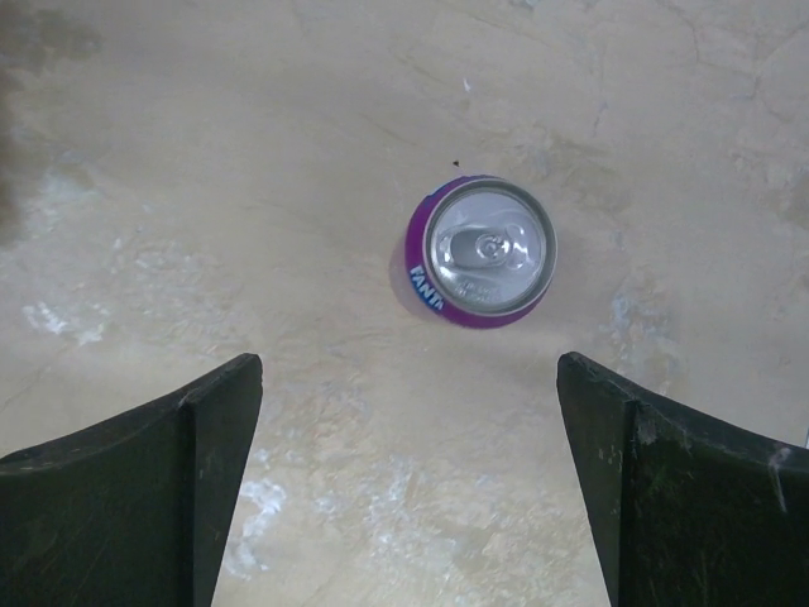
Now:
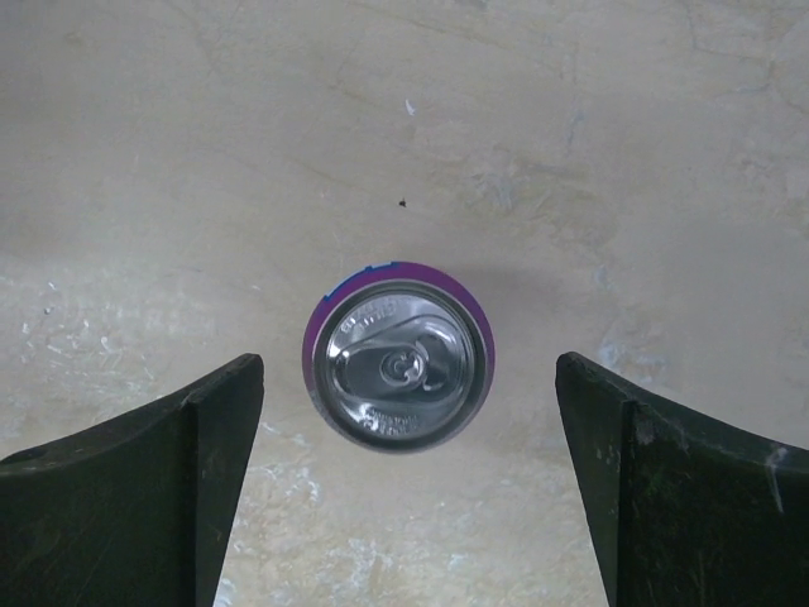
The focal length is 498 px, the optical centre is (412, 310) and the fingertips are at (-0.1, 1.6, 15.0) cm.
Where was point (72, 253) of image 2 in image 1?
[166, 180]
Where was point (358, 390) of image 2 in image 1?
[458, 261]
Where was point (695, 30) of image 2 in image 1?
[698, 46]
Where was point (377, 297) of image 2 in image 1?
[472, 194]
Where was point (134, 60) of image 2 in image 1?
[238, 22]
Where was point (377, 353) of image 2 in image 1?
[474, 234]
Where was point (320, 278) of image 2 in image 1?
[382, 221]
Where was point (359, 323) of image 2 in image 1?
[461, 211]
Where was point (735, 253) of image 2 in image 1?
[725, 229]
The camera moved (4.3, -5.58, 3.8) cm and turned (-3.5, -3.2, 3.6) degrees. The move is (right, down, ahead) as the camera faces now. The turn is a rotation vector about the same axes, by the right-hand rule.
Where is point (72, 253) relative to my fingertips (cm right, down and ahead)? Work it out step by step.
Match in image 1: (166, 180)
Lens distortion: small
With the camera's turn undone = (166, 180) rotated by (3.5, 3.2, -3.6) degrees = (187, 166)
Disparity in x = 187 - 72 = 115 px
Pixels from centre = 187 - 412 = -225 px
Depth = (focal length * move right - pixels from centre * move ahead) / disparity = (498 * 4.3 - (-225) * 3.8) / 115 = (2141.4 - (-855)) / 115 = 2996.4 / 115 = 26.1 cm
Right of the camera ≈ -18.1 cm
Down from the camera ≈ -3.0 cm
Offset = (right, down, depth) - fingertips = (-18.1, -3.0, 26.1) - (-0.1, 1.6, 15.0) = (-18.0, -4.6, 11.1) cm
Is that point where the fingertips would close? no
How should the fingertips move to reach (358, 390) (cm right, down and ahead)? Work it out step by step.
Match in image 1: (458, 261)
Lens distortion: small
With the camera's turn undone = (458, 261) rotated by (3.5, 3.2, -3.6) degrees = (483, 226)
Disparity in y = 226 - 390 = -164 px
Pixels from centre = 226 - 310 = -84 px
Depth = (focal length * move down - pixels from centre * move ahead) / disparity = (498 * (-5.58) - (-84) * 3.8) / (-164) = (-2778.84 - (-319.2)) / (-164) = -2459.64 / (-164) = 15.0 cm
Right of the camera = (x - centre x) * depth / focal length = (358 - 412) * 15.0 / 498 = -1.6 cm
Down from the camera = (y - centre y) * depth / focal length = (390 - 310) * 15.0 / 498 = 2.4 cm
Offset = (right, down, depth) - fingertips = (-1.6, 2.4, 15.0) - (-0.1, 1.6, 15.0) = (-1.5, 0.8, 0.0) cm
Is that point where the fingertips would close? yes
